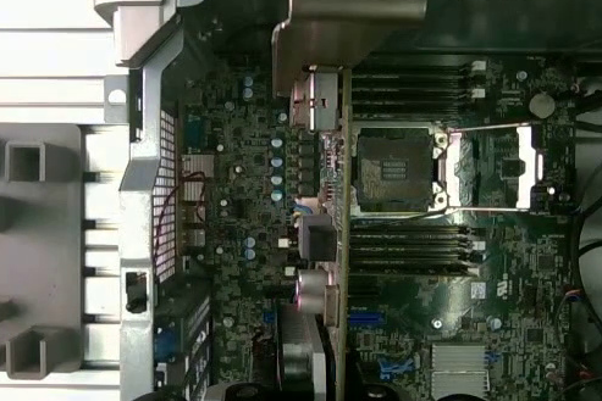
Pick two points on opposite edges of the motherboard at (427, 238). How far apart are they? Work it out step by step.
Actual size ≈ 29.6 cm
Edge pixels: (184, 238), (565, 238)
Size in pixels = 565 − 184 = 381 px
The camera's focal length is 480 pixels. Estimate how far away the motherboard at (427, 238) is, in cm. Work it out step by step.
Distance = focal length × actual size ÷ size in pixels = 480 × 29.6 ÷ 381 = 37.3 cm
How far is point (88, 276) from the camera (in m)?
0.40
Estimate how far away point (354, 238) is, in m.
0.38
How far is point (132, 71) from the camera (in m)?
0.24
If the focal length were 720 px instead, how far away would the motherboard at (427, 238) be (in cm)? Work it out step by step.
Distance = focal length × actual size ÷ size in pixels = 720 × 29.6 ÷ 381 = 55.9 cm
